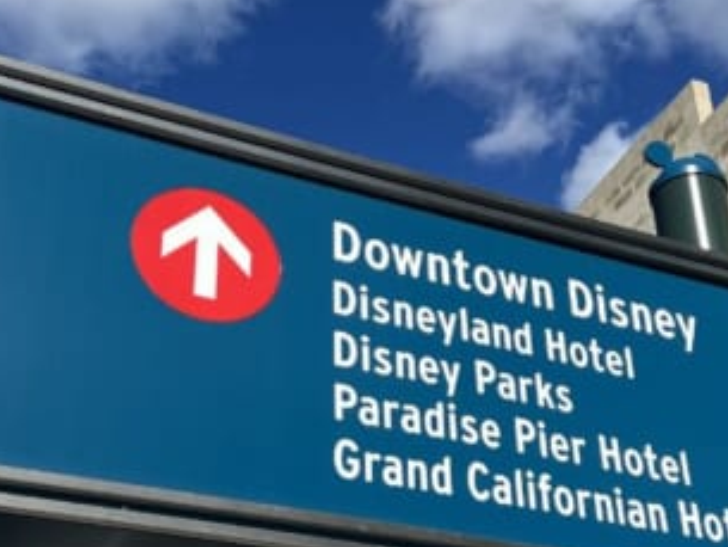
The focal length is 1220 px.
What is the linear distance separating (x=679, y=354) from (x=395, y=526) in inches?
32.2

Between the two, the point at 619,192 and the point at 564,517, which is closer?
the point at 564,517

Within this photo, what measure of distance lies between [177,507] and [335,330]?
18.0 inches

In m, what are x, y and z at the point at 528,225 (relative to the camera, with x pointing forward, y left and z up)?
(2.37, -0.32, 0.09)

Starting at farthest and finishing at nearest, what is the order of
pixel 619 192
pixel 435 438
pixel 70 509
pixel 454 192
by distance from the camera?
pixel 619 192 > pixel 454 192 > pixel 435 438 > pixel 70 509

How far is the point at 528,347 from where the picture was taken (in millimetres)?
2192

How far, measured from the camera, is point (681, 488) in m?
2.14

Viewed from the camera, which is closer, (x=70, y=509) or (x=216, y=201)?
(x=70, y=509)

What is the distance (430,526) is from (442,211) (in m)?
0.68

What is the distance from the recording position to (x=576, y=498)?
6.63 feet

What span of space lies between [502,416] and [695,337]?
564mm

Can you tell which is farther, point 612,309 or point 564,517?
point 612,309

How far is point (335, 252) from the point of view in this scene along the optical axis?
212cm

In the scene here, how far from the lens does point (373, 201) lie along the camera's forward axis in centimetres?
225

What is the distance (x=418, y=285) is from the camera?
216 cm

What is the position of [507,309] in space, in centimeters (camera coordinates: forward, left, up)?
(223, -26, -7)

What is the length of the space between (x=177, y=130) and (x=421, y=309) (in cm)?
52

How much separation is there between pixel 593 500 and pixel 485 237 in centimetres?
57

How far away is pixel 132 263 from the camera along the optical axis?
1909 mm

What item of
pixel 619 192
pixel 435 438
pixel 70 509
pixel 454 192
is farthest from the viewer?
pixel 619 192

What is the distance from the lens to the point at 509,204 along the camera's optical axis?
2.38 m

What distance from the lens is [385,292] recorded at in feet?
6.94

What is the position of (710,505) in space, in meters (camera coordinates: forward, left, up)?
(2.14, -0.62, -0.41)
